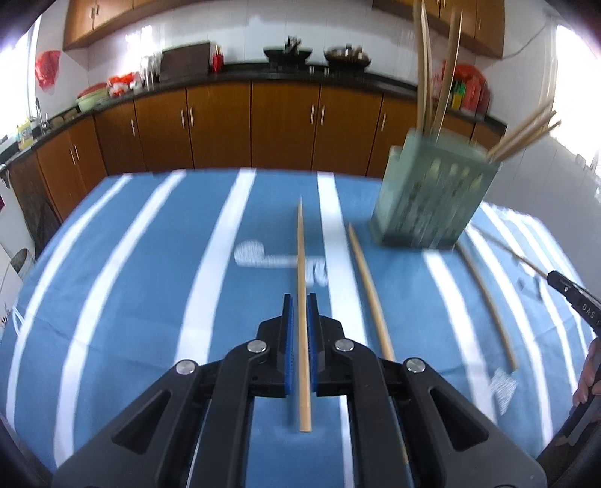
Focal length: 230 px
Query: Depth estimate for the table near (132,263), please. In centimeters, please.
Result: 21.2 cm
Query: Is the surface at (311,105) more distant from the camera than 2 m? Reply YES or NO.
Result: NO
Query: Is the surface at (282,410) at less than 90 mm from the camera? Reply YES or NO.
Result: NO
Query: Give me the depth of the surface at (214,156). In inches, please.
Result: 50.4 in
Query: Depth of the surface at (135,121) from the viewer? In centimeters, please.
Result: 101.1 cm
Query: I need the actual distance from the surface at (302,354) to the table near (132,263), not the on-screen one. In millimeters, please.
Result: 209 mm
